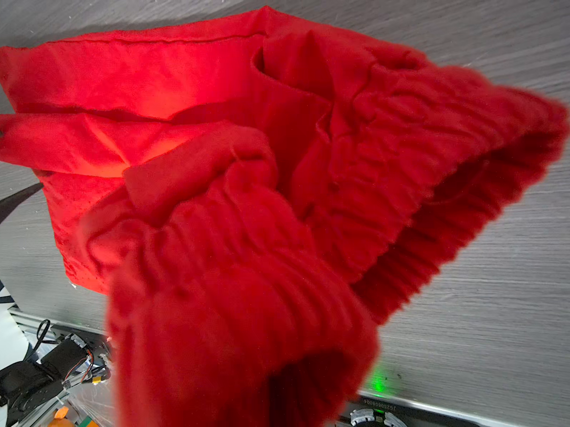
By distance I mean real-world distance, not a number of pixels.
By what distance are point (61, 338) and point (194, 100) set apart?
2.084 ft

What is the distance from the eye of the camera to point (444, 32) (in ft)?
0.504

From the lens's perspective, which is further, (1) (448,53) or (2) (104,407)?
(2) (104,407)

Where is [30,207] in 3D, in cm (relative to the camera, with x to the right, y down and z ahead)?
(-43.0, -0.9, 38.0)

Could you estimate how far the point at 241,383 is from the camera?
0.068 meters

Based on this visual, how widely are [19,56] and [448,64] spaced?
0.419 meters

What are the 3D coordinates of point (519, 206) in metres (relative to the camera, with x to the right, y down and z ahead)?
(0.162, -0.004, 0.176)

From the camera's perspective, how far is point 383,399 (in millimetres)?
286

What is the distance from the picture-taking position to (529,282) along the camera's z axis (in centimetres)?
19.2

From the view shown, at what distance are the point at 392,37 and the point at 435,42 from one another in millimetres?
25

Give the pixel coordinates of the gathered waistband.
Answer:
(239,277)

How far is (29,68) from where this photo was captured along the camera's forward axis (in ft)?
0.831

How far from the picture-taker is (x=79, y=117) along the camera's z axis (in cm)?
24.6

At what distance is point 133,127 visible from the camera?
0.772 ft

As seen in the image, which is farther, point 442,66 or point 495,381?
point 495,381

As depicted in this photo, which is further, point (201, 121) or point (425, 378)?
point (425, 378)

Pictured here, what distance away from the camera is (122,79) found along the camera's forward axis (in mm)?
225

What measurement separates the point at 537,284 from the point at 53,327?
823 mm
